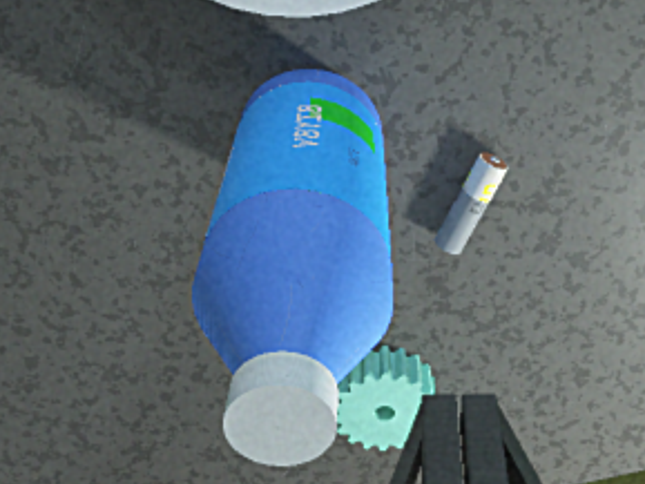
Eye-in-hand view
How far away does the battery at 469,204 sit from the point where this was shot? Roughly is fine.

It's roughly 36 centimetres from the lens.

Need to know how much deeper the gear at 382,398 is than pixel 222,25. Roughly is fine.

The gear at 382,398 sits 8 centimetres further back.

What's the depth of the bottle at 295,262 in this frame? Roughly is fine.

Looks like 23 centimetres.

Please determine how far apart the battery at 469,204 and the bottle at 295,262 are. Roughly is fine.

Estimated: 15 centimetres.

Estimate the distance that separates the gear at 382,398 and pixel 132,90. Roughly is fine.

That's roughly 20 centimetres.

